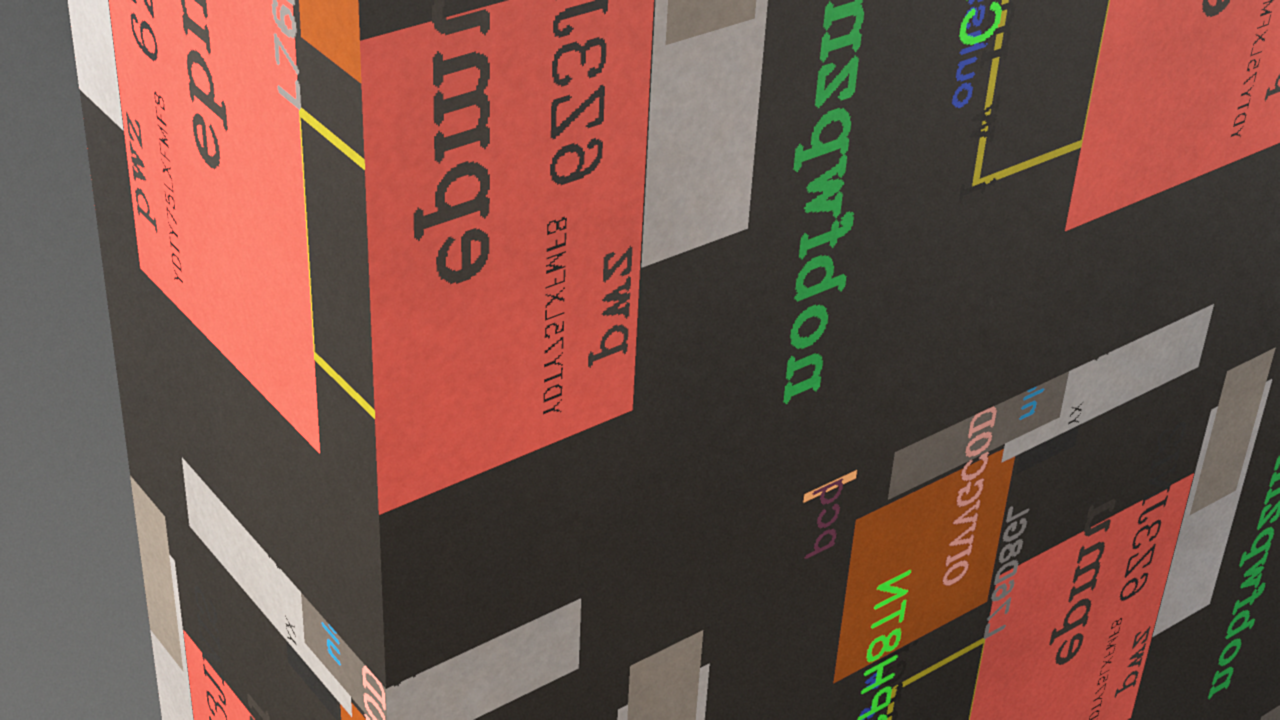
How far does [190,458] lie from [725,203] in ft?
0.203

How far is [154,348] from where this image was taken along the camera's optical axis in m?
0.194

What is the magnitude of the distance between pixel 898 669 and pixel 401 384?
9.0cm

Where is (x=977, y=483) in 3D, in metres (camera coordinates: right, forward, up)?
(0.036, 0.216, -0.013)

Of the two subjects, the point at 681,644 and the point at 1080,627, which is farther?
the point at 1080,627

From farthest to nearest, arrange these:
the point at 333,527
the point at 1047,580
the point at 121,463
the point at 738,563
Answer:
the point at 121,463, the point at 1047,580, the point at 738,563, the point at 333,527

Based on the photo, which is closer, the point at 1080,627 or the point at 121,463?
the point at 1080,627

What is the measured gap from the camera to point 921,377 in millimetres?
200

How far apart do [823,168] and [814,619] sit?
5.6cm

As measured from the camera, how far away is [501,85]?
0.483ft

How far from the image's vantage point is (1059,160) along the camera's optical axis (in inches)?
7.70

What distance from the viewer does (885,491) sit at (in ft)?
0.675

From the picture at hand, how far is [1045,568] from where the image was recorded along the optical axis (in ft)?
0.771

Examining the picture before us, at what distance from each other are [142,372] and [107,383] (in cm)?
23.6

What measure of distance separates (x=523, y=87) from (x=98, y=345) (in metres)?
0.309

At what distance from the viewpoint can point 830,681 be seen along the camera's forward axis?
0.715ft

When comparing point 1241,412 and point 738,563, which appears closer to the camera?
point 738,563

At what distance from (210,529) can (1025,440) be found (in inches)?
3.41

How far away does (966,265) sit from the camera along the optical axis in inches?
7.67

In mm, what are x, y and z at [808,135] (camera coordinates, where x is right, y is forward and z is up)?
(14, 171, 19)

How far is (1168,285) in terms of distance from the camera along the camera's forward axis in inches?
8.67

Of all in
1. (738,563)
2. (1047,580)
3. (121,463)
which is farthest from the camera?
(121,463)

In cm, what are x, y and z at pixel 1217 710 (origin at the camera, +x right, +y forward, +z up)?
(8.3, 28.8, -5.0)
